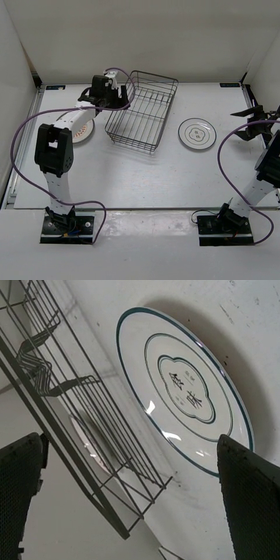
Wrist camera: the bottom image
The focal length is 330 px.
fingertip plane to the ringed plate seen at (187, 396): 12.0 centimeters
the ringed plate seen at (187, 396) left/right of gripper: right
